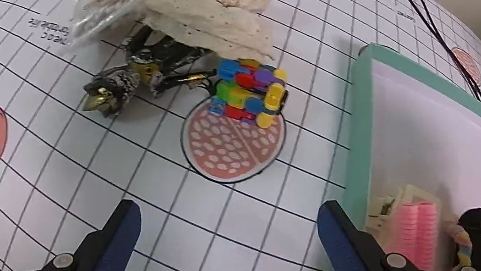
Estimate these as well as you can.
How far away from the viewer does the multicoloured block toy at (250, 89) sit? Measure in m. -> approx. 0.173 metres
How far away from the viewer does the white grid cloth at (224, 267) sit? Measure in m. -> approx. 0.165 metres
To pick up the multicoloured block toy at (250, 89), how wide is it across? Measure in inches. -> approx. 1.7 inches
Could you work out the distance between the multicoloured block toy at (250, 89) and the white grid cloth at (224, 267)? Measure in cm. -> approx. 11.4 centimetres
